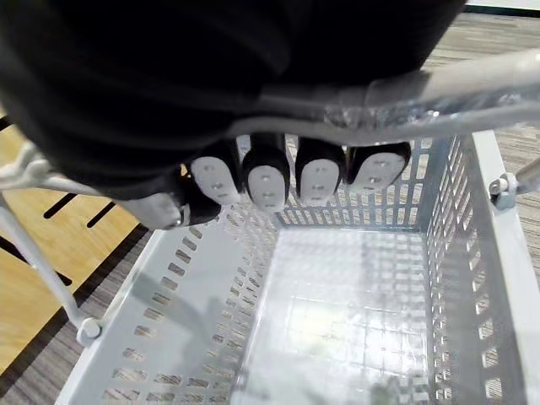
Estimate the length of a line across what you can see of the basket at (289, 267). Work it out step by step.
True size ≈ 24.9 cm
Endpoints: (133, 267), (531, 267)
Size in pixels = 531 − 133 = 398 px
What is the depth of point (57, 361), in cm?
67.1
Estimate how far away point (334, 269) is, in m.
0.353
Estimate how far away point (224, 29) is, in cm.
4.6
